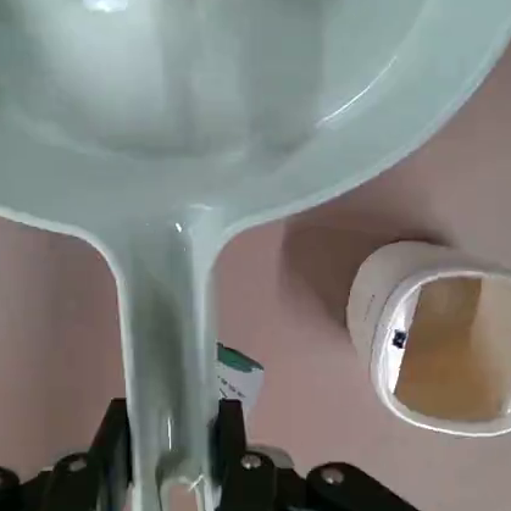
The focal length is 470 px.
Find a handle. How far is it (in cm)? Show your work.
Location: (161, 260)
Edge pixels: (160, 220), (186, 483)
Span in the image = √((186 − 160)² + (483 − 220)²) = 264 px
Physical span ≈ 8.2 cm
Depth = focal length × physical span / span in the image = 470 × 8.2 / 264 = 14.6 cm
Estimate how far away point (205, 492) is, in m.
0.14
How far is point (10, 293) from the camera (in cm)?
50.8
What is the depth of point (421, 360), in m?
0.46
